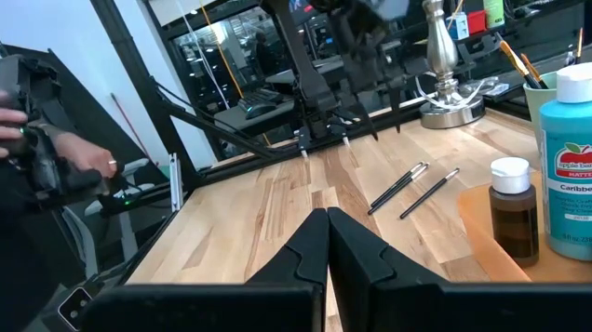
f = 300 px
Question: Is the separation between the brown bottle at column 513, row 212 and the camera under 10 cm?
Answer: nope

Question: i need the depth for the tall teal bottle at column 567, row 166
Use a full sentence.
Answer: The range from the camera to the tall teal bottle at column 567, row 166 is 22.6 cm.

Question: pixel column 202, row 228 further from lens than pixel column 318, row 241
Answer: yep

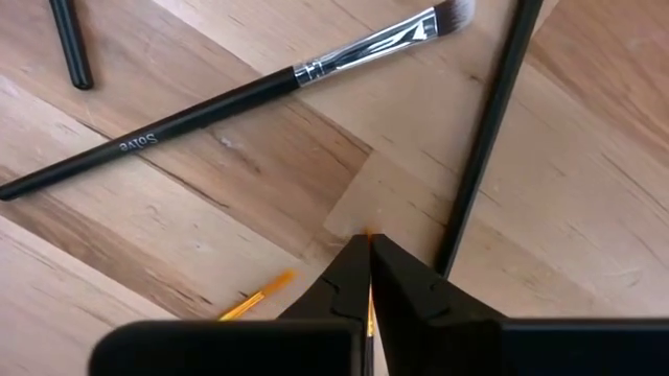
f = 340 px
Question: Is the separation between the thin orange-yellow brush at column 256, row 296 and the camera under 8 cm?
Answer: nope

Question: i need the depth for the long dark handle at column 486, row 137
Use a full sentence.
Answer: The range from the camera to the long dark handle at column 486, row 137 is 9.3 cm.

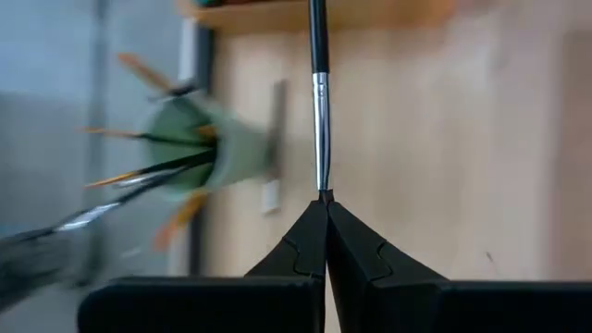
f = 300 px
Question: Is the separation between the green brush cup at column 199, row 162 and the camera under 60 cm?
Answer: yep

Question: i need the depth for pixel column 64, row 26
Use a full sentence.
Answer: The range from the camera to pixel column 64, row 26 is 156.3 cm.

